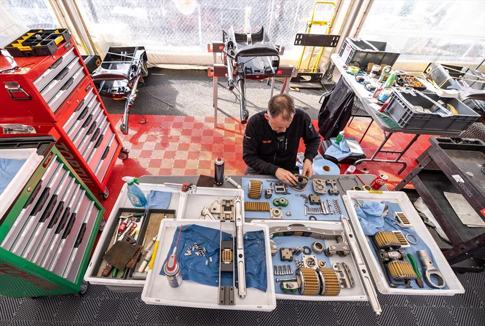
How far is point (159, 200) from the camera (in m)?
1.642
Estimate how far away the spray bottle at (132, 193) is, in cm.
155.0
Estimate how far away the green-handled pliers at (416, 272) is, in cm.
136.6
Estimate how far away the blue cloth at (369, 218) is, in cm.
158.4
